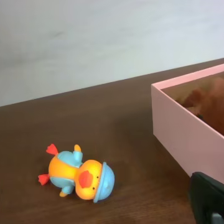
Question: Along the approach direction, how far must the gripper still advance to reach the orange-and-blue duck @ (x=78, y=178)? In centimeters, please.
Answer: Ignoring sideways offset, the orange-and-blue duck @ (x=78, y=178) is ahead of the fingertips along the gripper's pointing direction by 13.5 cm.

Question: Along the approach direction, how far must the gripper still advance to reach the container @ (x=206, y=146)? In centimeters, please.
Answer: Ignoring sideways offset, the container @ (x=206, y=146) is ahead of the fingertips along the gripper's pointing direction by 12.2 cm.

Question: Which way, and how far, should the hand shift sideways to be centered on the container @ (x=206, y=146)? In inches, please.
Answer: The lateral move that lines the hand up with the container @ (x=206, y=146) is 5.1 in to the right.

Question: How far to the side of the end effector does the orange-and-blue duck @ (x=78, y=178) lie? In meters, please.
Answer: To be in line with the orange-and-blue duck @ (x=78, y=178), the fingertips should slide 0.022 m to the left.

